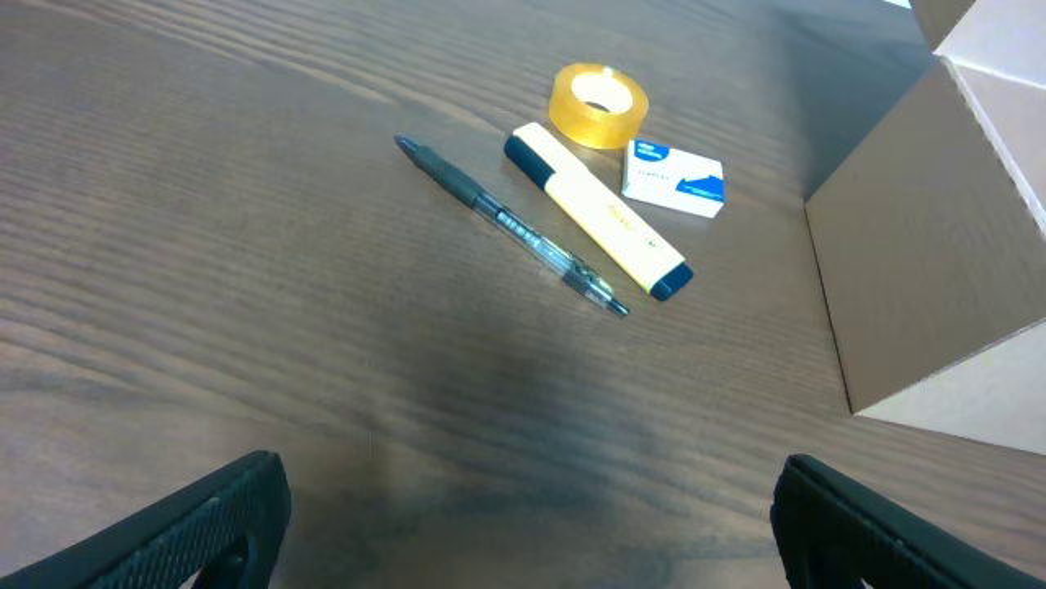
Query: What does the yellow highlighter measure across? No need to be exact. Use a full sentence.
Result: The yellow highlighter is roughly 2 cm across.
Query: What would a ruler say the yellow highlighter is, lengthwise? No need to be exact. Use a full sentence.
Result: The estimate for the length of the yellow highlighter is 11 cm.
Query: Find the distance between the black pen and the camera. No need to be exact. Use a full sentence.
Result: Judging by eye, the black pen is 25 cm from the camera.
